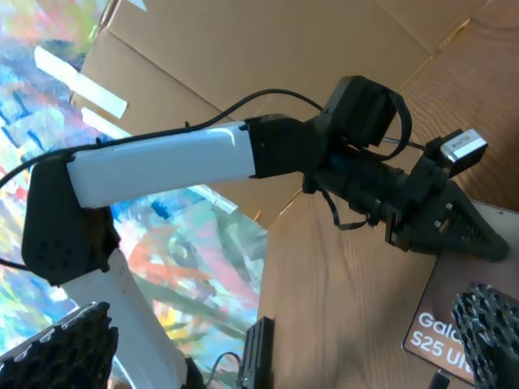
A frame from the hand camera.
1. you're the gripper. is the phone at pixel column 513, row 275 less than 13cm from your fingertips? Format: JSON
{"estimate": false}
